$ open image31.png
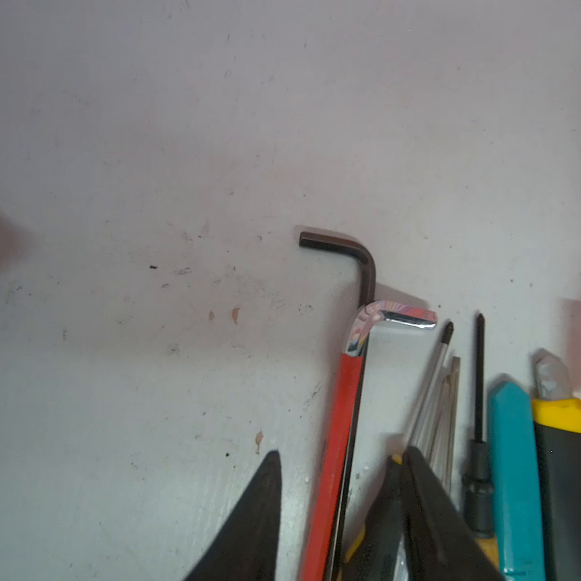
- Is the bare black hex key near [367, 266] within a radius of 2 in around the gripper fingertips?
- no
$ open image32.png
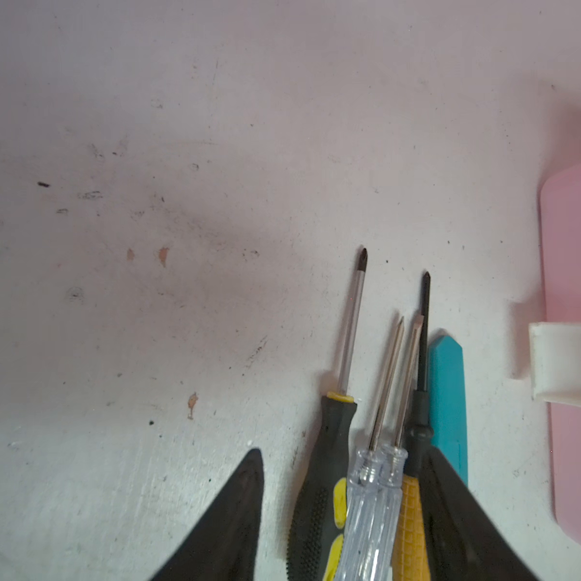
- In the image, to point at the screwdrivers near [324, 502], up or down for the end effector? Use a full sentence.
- In this camera frame, the fingers aim at the screwdrivers near [324, 502] once they move down.
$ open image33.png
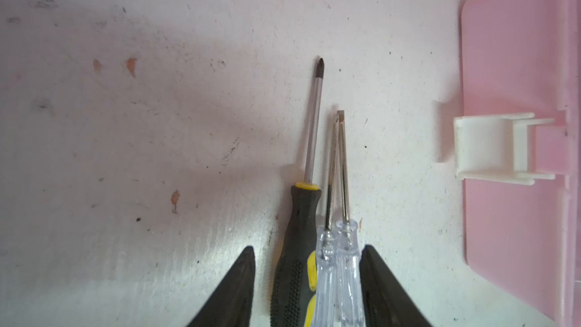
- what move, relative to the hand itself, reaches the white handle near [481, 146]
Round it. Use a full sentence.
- For the tool tip to get to the white handle near [481, 146], move it 6 in to the right, 0 in up and 4 in forward.
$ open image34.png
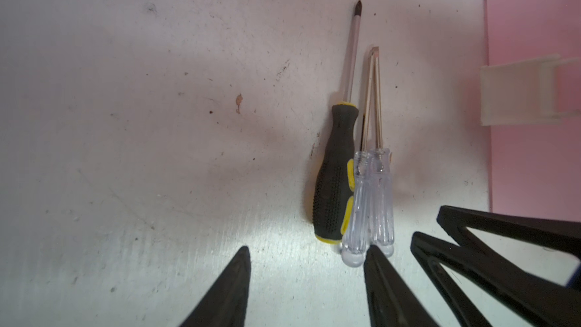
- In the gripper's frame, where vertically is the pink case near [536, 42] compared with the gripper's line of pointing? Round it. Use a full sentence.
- The vertical component of the pink case near [536, 42]'s offset from the gripper axis, in the wrist image, is 3 in up.
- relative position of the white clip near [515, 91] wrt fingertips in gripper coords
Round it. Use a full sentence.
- Seen from the gripper's frame, the fingertips reach the white clip near [515, 91] by moving 7 in to the right, 1 in up and 5 in forward.
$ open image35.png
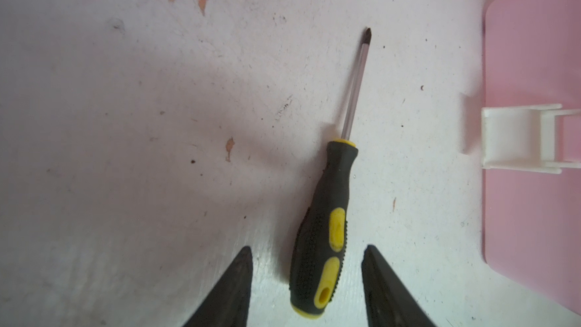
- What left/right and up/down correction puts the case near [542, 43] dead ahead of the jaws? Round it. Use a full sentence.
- The gripper is lined up with the case near [542, 43] once it moves 8 in to the right and 3 in up.
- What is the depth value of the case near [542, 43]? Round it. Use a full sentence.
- The range from the camera to the case near [542, 43] is 7 in.
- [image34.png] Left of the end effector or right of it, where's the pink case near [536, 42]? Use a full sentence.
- In the photo, the pink case near [536, 42] is found to the right of the gripper.
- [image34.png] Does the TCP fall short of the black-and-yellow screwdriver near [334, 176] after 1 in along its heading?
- yes
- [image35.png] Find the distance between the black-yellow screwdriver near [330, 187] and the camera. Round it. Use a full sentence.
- Along the camera's viewing axis, the black-yellow screwdriver near [330, 187] is 5 in out.
